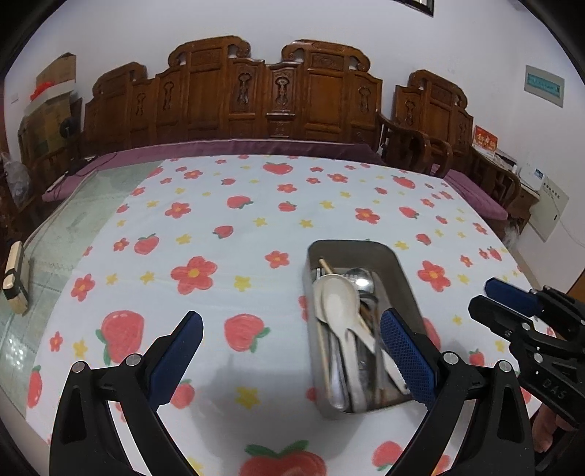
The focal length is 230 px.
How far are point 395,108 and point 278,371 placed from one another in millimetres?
1505

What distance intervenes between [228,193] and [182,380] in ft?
1.25

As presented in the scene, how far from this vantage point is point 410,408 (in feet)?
0.58

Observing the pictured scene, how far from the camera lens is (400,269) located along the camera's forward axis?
265mm

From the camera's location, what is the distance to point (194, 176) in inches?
20.64

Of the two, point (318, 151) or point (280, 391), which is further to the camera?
point (318, 151)

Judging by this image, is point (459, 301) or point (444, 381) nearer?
point (444, 381)

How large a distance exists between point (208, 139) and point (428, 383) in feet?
4.49

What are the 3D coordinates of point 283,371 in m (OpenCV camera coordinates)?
(-0.009, 0.129, 0.213)

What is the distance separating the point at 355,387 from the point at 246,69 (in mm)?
1439

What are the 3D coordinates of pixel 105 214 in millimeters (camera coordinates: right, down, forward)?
(-442, -82, 391)

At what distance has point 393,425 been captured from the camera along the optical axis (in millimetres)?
165

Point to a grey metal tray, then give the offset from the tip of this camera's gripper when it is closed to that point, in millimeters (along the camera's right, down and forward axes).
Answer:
(399, 273), offset (138, -4, 137)

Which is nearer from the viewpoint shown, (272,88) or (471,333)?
(471,333)

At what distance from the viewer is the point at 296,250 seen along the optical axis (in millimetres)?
350

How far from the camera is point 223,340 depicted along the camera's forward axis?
233 mm

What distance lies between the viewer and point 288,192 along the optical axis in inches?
19.02

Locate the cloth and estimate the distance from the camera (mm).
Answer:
(219, 205), 428 mm

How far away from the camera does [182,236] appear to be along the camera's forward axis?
13.95 inches
